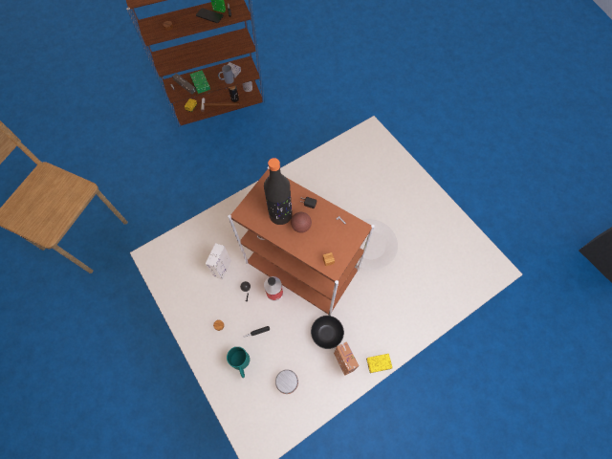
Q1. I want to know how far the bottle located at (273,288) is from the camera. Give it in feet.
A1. 5.2 feet.

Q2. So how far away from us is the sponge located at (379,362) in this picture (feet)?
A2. 5.1 feet.

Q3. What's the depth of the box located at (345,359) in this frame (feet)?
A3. 4.7 feet.

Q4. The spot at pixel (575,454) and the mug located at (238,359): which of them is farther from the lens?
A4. The spot at pixel (575,454).

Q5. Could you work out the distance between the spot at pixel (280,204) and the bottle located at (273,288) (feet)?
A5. 1.5 feet.

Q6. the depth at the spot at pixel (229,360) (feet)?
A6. 5.1 feet.

